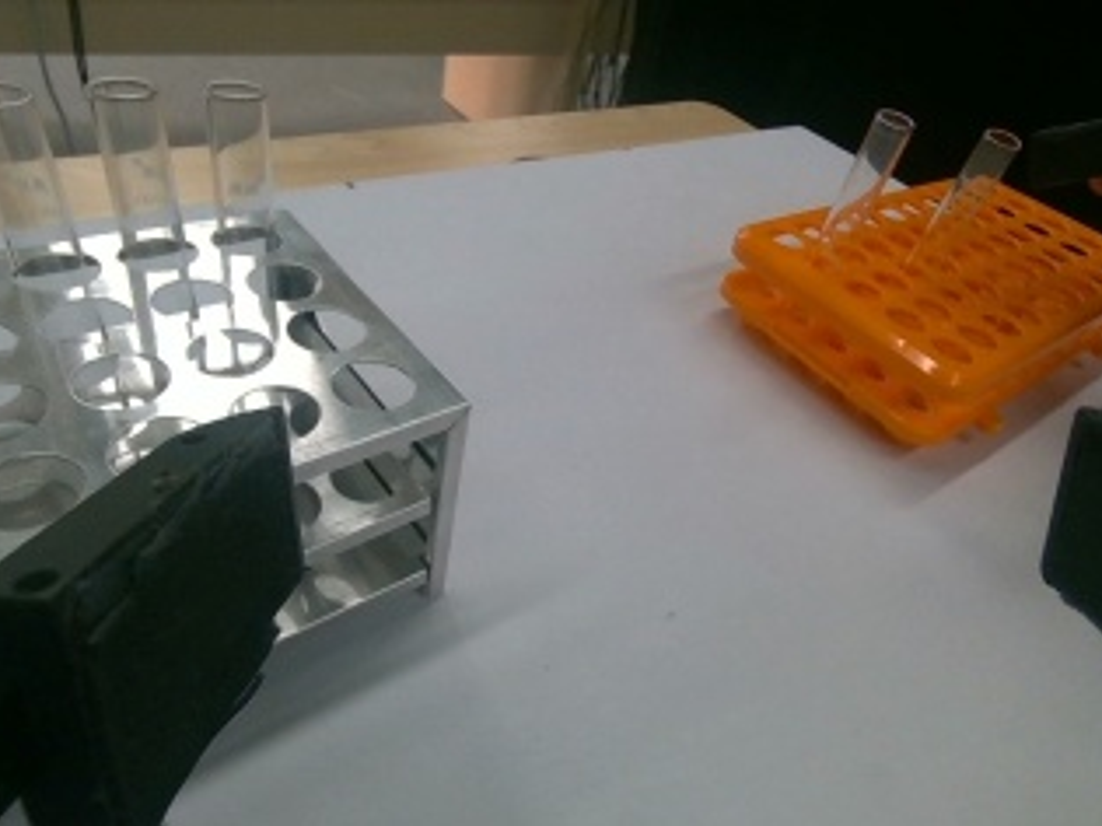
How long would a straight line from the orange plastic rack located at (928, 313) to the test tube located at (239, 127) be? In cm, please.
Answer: approx. 27.7 centimetres
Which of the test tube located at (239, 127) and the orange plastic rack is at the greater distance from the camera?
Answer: the orange plastic rack
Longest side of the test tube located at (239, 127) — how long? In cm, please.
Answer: approx. 4.2 centimetres
